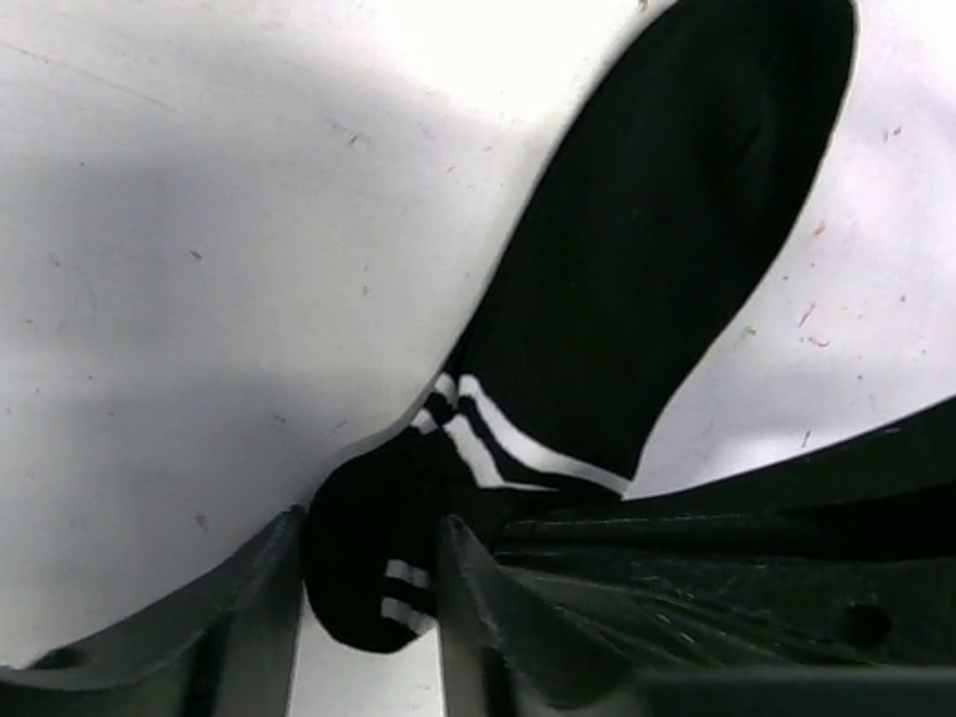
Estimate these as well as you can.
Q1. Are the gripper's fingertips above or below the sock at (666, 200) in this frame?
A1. below

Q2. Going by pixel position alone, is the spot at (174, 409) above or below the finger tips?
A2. above

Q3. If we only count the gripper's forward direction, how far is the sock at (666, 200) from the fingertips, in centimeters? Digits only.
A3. 7.5

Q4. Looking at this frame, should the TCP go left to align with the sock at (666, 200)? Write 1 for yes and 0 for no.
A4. 0

